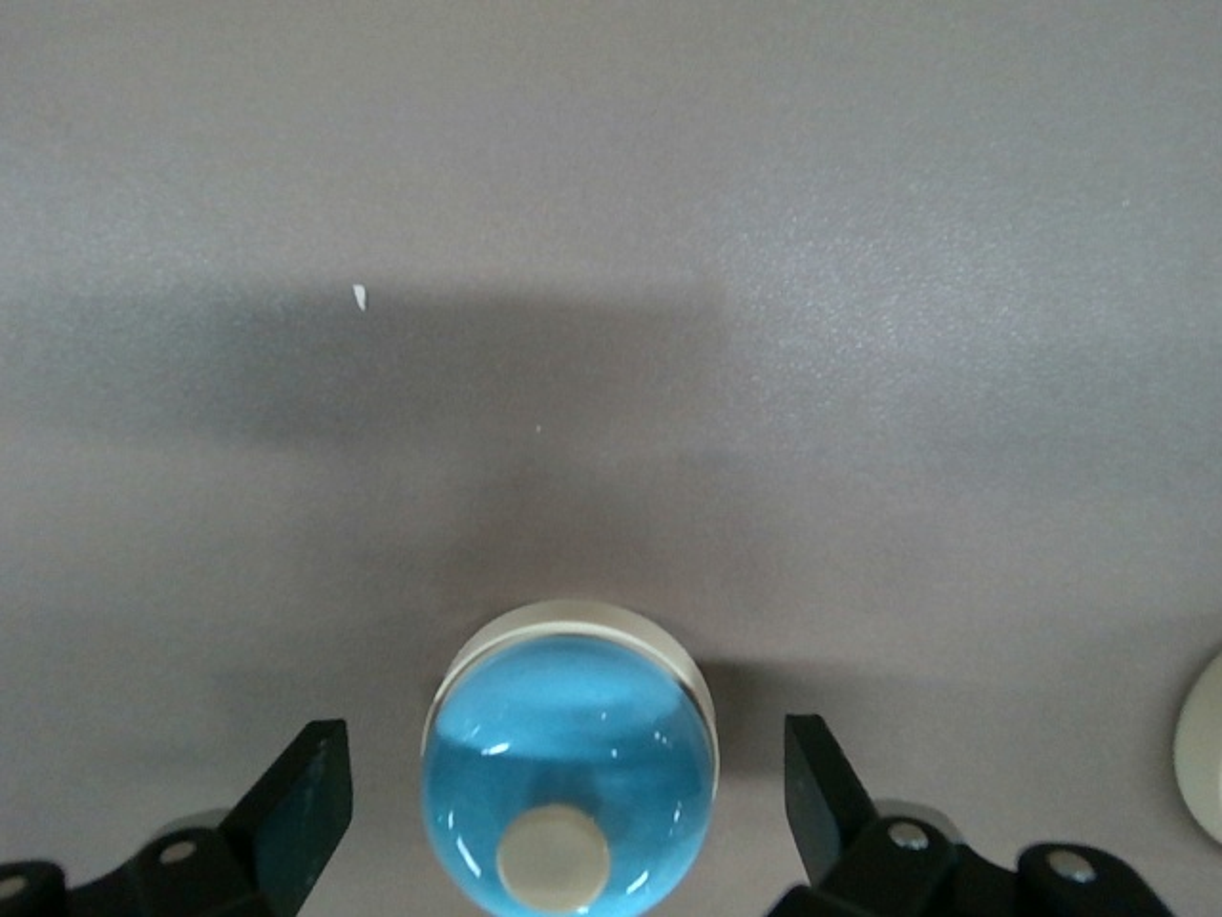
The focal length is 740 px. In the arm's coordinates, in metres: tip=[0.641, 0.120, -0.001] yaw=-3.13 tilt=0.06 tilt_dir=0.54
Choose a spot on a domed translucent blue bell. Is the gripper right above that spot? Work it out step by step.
Domed translucent blue bell: pixel (569, 772)
Where the gripper would land: (567, 730)
Gap right in the image ≈ 0.004 m
Gap up in the image ≈ 0.009 m (measured parallel to the ground, though from here the point appears below the landing spot)
Image right, in the arm's axes = (cos(yaw), sin(yaw)) = (cos(-3.13), sin(-3.13)) = (-1.000, -0.012)
Image up, in the arm's axes = (-sin(yaw), cos(yaw)) = (0.012, -1.000)
Move = gap right × image right + gap up × image up = 0.004 × (-1.000, -0.012) + 0.009 × (0.012, -1.000) = (-0.004, -0.009) m
Goal = tip + move = (0.641, 0.120) + (-0.004, -0.009) = (0.637, 0.111) m
Distance to move = √((-0.004)² + (-0.009)²) = 0.010 m
Lined up (within 0.02 m)? 0.010 < 0.02, so yes
